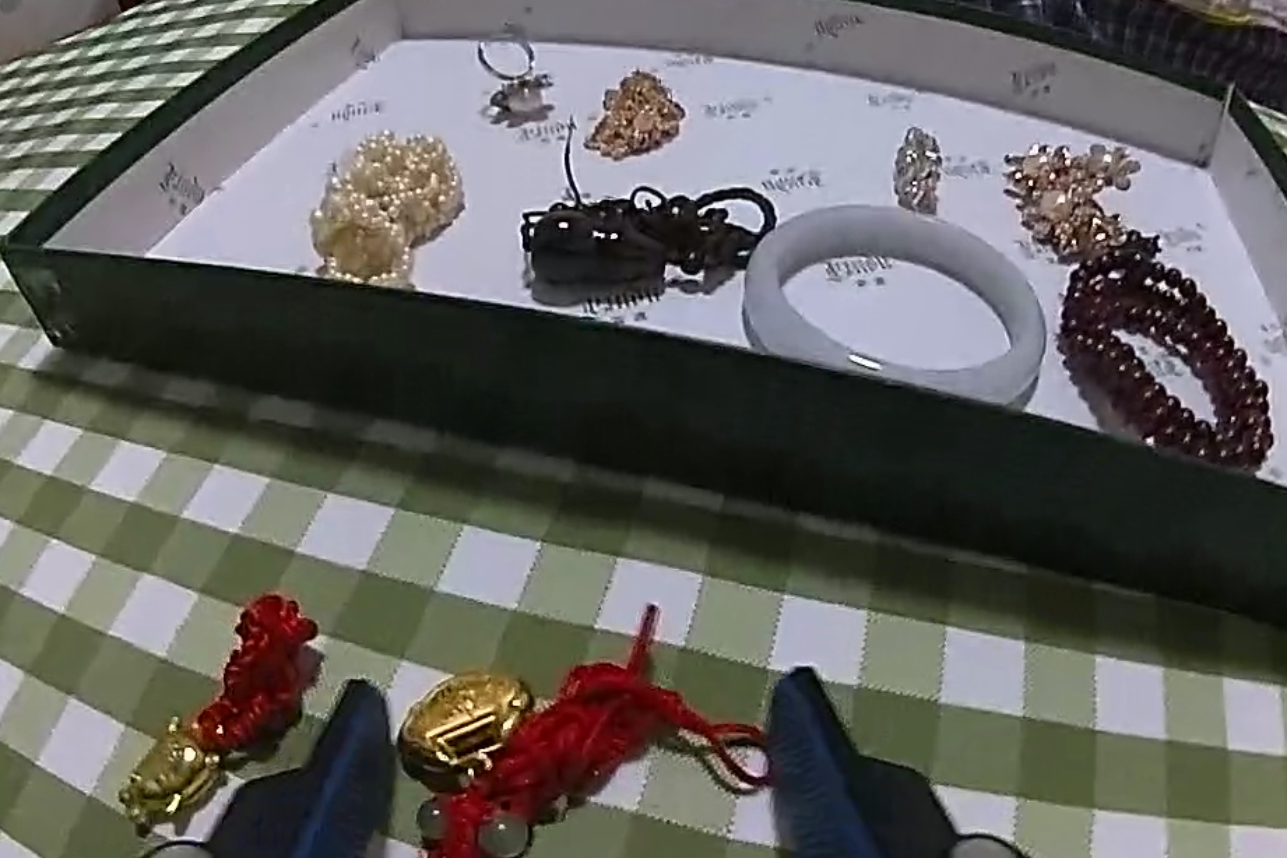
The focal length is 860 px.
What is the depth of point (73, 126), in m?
0.310
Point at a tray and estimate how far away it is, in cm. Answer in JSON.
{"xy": [148, 281], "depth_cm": 16.1}
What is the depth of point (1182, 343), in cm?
17.2
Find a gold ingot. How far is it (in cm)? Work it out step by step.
Pixel: (459, 728)
Opposite edges: (413, 773), (509, 677)
Apparent size = √((509 - 413)² + (773 - 677)²) = 136 px
Real size ≈ 2.1 cm
Depth = focal length × real size / apparent size = 860 × 2.1 / 136 = 13.3 cm
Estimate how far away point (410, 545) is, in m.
0.153
